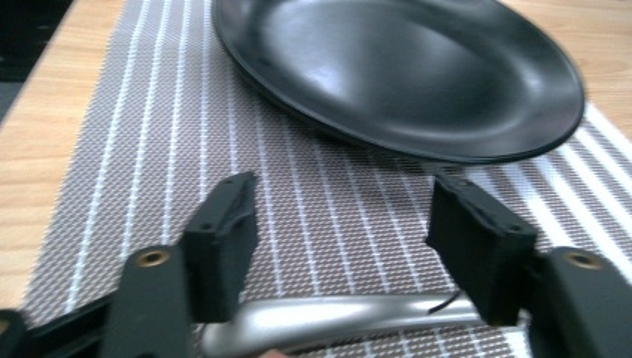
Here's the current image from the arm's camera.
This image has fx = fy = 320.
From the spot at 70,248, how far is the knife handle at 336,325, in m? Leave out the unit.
0.092
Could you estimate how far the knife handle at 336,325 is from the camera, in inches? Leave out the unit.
4.0
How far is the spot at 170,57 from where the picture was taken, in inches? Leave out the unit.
7.1
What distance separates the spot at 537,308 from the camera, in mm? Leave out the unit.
63
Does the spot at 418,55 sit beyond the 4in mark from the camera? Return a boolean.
True
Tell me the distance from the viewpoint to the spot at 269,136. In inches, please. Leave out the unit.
6.1
